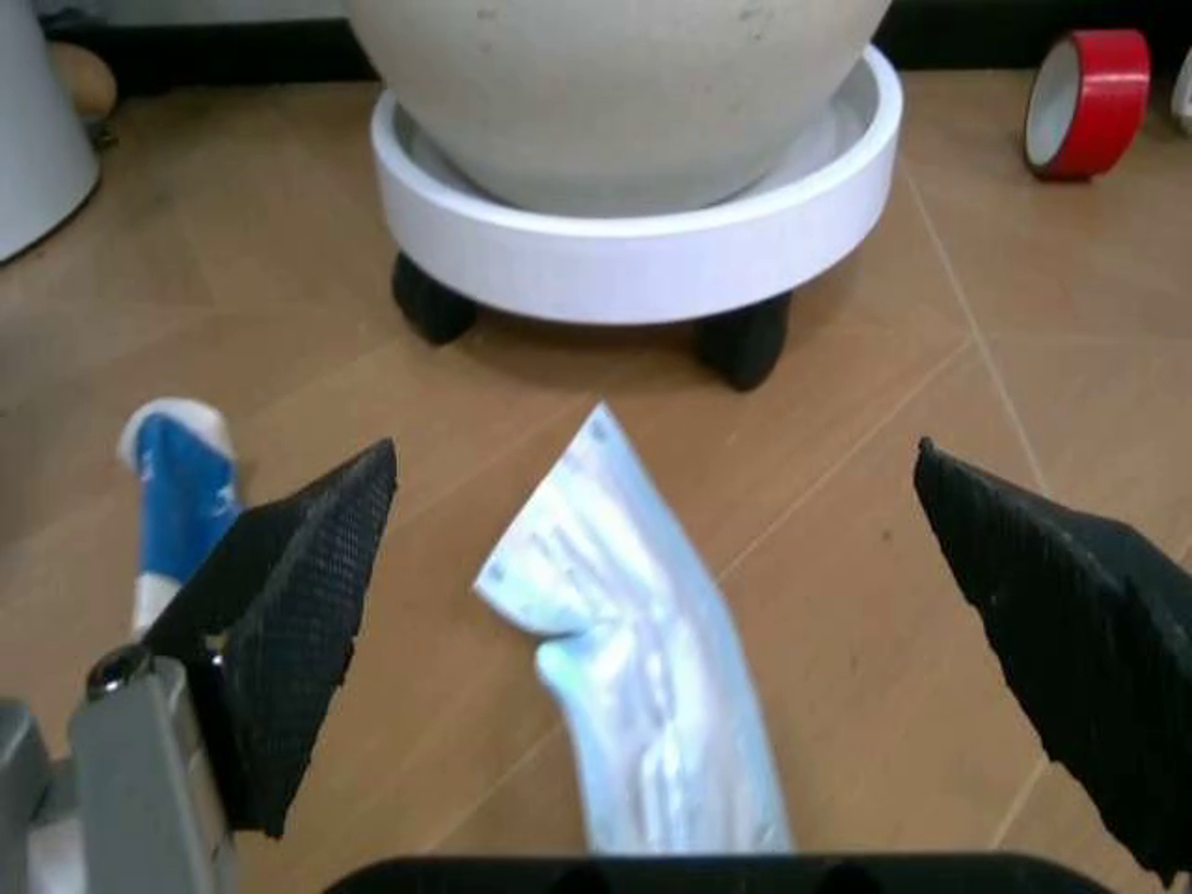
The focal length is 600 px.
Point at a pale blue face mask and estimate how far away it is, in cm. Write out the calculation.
Location: (598, 572)
Opposite edges: (552, 691), (728, 613)
Size in the image = √((728 - 552)² + (691 - 613)²) = 193 px
Actual size ≈ 8.5 cm
Depth = focal length × actual size / size in the image = 600 × 8.5 / 193 = 26.4 cm
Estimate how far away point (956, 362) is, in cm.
41.4
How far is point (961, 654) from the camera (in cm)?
28.9
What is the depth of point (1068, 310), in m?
0.440
